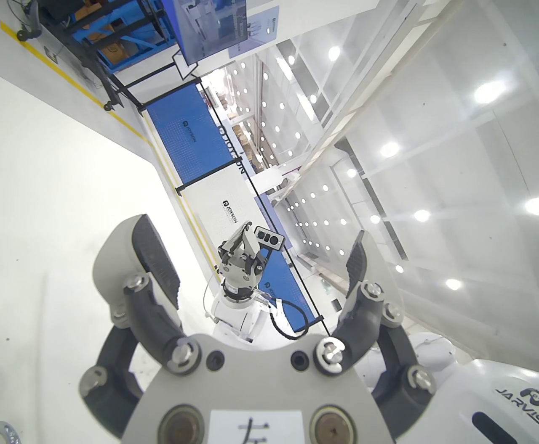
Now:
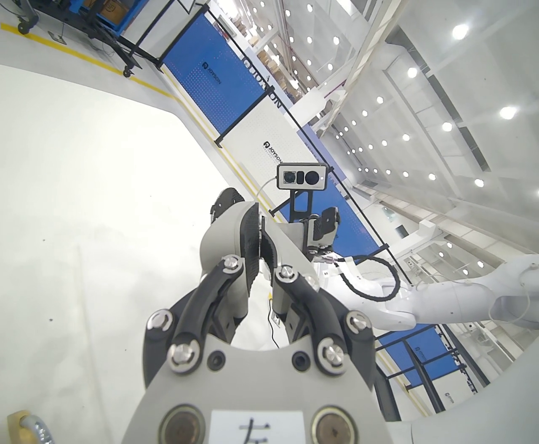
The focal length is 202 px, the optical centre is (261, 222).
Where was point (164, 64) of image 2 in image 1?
[146, 110]
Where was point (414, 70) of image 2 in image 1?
[352, 171]
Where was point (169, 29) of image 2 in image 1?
[161, 85]
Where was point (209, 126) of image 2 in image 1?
[173, 173]
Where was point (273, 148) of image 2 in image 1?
[231, 208]
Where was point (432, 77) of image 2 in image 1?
[365, 179]
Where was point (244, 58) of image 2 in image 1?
[220, 126]
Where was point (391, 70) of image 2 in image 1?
[336, 167]
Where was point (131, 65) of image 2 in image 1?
[114, 101]
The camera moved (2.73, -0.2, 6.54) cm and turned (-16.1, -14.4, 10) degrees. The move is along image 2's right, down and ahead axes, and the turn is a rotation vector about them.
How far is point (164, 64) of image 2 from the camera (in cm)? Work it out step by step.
Same point in image 1: (146, 110)
Lens distortion: too large to triangulate
Depth by eye ≈ 291.6 cm
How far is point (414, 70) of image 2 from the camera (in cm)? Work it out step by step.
Same point in image 1: (352, 171)
Lens distortion: too large to triangulate
Depth by eye ≈ 375.1 cm
